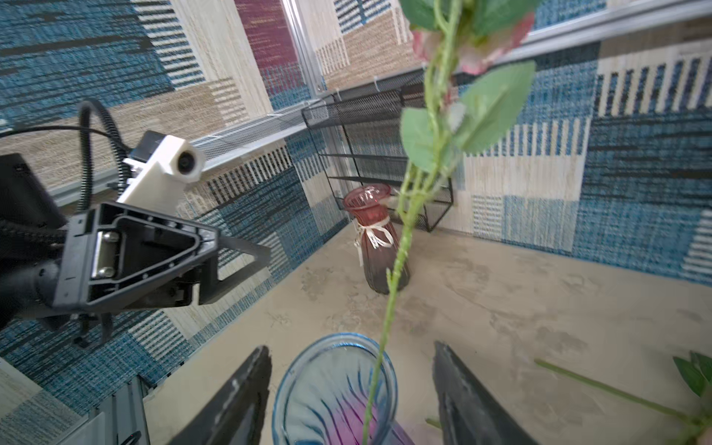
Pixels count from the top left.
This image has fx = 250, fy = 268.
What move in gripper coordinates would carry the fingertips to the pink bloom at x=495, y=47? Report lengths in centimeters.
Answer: The fingertips will meet the pink bloom at x=495, y=47 after a gripper-frame move of 8.0 cm to the right, 10.5 cm up and 9.8 cm forward.
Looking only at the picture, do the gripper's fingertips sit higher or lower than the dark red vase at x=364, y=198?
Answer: The gripper's fingertips are lower in the picture.
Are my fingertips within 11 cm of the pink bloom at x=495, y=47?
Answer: No
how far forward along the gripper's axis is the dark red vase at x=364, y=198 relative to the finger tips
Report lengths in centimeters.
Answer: Estimated 40.4 cm.
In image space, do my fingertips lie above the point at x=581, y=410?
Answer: Yes.
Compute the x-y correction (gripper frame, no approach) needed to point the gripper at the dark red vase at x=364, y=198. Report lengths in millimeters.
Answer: Move the gripper 31 mm to the right and 103 mm down.
